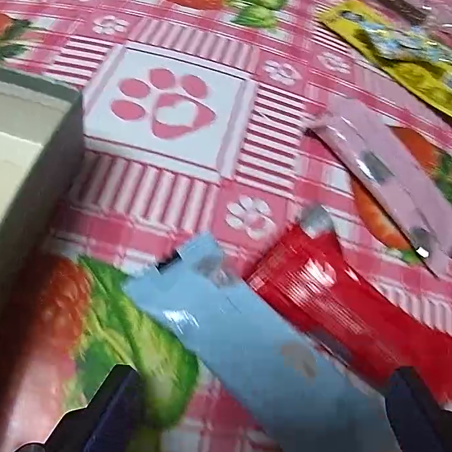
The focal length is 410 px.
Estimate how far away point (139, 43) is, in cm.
16.9
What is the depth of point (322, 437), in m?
0.115
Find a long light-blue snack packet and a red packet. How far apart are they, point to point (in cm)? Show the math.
Long light-blue snack packet: pixel (253, 351), depth ≈ 11.7 cm
Red packet: pixel (338, 298), depth ≈ 13.0 cm
Gap across the image ≈ 3.1 cm
Depth gap = 13.0 - 11.7 = 1.3 cm
Straight-line distance = sqrt(gap across the image^2 + depth gap^2) = sqrt(3.1^2 + 1.3^2) = 3.4 cm
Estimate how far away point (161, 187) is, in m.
0.143
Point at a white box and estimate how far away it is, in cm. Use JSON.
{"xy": [36, 160], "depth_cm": 9.7}
